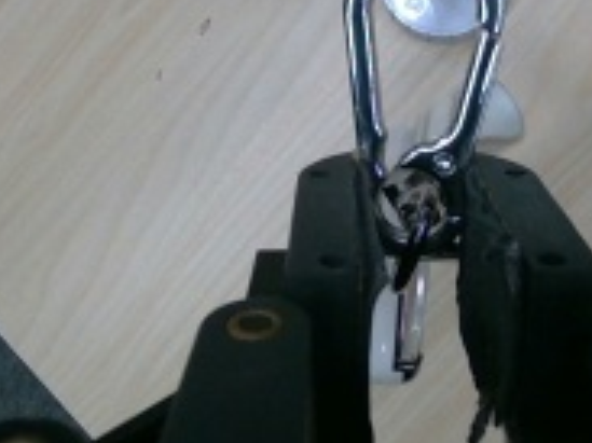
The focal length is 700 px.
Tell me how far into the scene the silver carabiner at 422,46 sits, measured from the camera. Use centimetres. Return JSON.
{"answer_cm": 31.3}
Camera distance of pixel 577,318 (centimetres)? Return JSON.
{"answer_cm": 7.4}
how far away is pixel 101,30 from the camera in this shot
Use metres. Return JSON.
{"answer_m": 0.352}
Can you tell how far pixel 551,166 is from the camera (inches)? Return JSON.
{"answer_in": 12.0}
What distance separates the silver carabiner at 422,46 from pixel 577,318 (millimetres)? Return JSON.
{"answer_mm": 257}
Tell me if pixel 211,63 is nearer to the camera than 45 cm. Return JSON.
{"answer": true}
